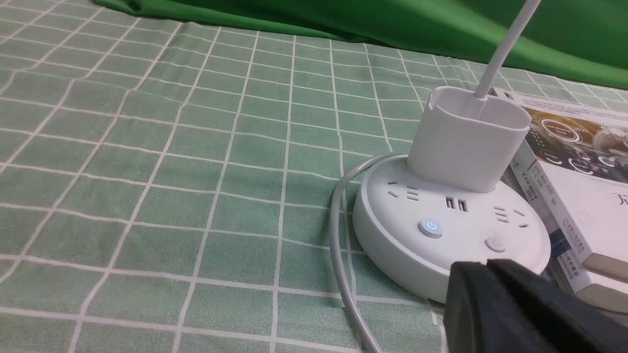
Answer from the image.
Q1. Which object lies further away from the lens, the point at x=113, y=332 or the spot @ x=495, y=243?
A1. the spot @ x=495, y=243

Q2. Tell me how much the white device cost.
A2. I can't tell the price of the white device from the photo.

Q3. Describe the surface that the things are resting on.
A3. A green cloth with a pale grid pattern

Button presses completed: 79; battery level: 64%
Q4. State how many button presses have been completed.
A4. 79 button presses have been completed.

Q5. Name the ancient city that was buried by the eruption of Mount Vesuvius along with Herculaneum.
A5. Pompeii

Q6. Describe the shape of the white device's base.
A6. Rounded, like a thick disc

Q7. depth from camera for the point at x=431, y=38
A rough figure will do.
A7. 639 mm

